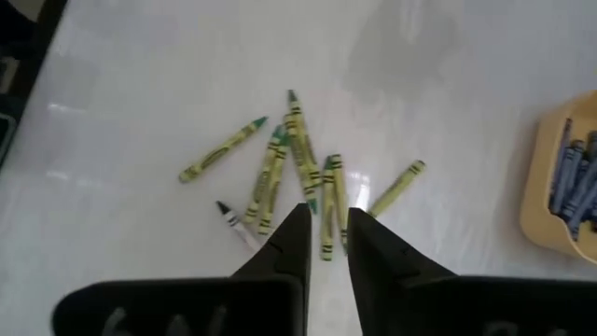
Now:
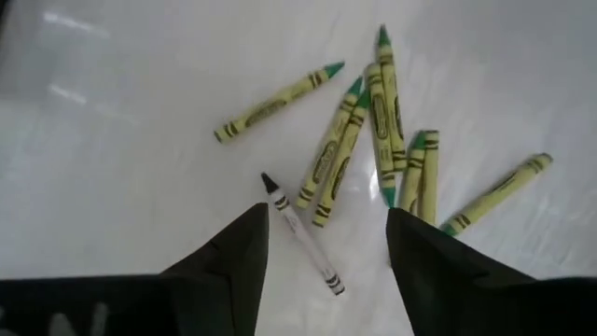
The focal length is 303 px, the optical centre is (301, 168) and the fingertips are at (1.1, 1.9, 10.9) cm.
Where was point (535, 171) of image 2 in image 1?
[415, 173]
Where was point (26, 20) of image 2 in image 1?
[38, 113]
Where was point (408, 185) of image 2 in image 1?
[325, 195]
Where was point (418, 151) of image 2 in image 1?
[328, 170]
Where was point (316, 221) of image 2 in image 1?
[261, 231]
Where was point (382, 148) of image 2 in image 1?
[303, 172]
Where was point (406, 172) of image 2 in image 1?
[322, 186]
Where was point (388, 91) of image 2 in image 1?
[300, 132]
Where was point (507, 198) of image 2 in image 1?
[400, 195]
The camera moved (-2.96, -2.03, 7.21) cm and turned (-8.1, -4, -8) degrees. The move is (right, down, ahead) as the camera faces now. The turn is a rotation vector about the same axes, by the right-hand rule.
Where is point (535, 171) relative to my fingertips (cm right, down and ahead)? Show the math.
Match in image 1: (415, 173)
Lens distortion: small
Corrected for the turn = (415, 173) rotated by (8.1, 4, 8) degrees = (441, 148)
Disparity in x = 441 - 535 = -94 px
Pixels from centre = 441 - 301 = 140 px
Depth = (focal length * move right - pixels from centre * move ahead) / disparity = (303 * (-2.96) - 140 * 7.21) / (-94) = (-896.88 - 1009.4) / (-94) = -1906.28 / (-94) = 20.3 cm
Right of the camera ≈ 15.9 cm
Down from the camera ≈ 0.2 cm
From the fingertips = (right, down, depth) - fingertips = (15.9, 0.2, 20.3) - (1.1, 1.9, 10.9) = (14.8, -1.7, 9.4) cm
Between the fingers? no
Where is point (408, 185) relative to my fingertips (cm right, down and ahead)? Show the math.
Match in image 1: (325, 195)
Lens distortion: small
Corrected for the turn = (325, 195) rotated by (8.1, 4, 8) degrees = (345, 157)
Disparity in x = 345 - 408 = -63 px
Pixels from centre = 345 - 301 = 44 px
Depth = (focal length * move right - pixels from centre * move ahead) / disparity = (303 * (-2.96) - 44 * 7.21) / (-63) = (-896.88 - 317.24) / (-63) = -1214.12 / (-63) = 19.3 cm
Right of the camera = (x - centre x) * depth / focal length = (408 - 301) * 19.3 / 303 = 6.8 cm
Down from the camera = (y - centre y) * depth / focal length = (185 - 168) * 19.3 / 303 = 1.1 cm
From the fingertips = (right, down, depth) - fingertips = (6.8, 1.1, 19.3) - (1.1, 1.9, 10.9) = (5.7, -0.8, 8.4) cm
Between the fingers? no
